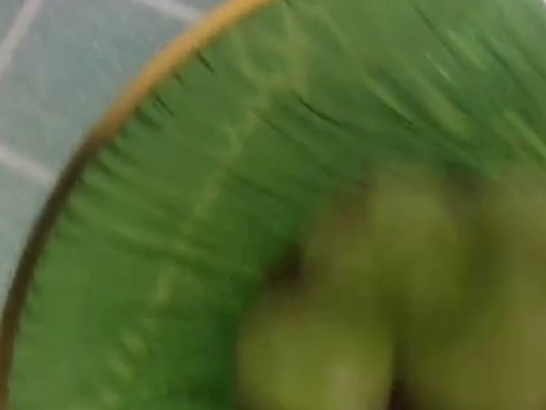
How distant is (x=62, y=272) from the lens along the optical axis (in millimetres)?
194

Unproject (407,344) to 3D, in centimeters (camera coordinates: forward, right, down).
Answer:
(15.2, 1.7, 1.8)

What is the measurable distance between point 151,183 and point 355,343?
2.33 inches

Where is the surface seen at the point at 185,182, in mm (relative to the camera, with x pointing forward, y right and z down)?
(200, -15, -4)

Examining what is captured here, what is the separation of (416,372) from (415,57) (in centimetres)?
6.9

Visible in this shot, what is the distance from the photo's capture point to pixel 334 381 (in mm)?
151

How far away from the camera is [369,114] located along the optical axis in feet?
0.673

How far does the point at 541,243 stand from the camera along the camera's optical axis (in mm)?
159

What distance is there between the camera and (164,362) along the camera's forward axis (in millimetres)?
203

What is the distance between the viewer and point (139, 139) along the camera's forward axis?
197 mm

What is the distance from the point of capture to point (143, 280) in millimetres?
200

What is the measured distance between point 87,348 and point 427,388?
6.9 centimetres

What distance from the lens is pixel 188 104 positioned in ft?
0.655

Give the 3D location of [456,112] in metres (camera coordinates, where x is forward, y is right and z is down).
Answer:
(0.206, 0.030, -0.015)

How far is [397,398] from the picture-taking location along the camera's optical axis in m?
0.152

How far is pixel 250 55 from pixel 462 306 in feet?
0.220

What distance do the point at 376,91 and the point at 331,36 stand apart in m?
0.012
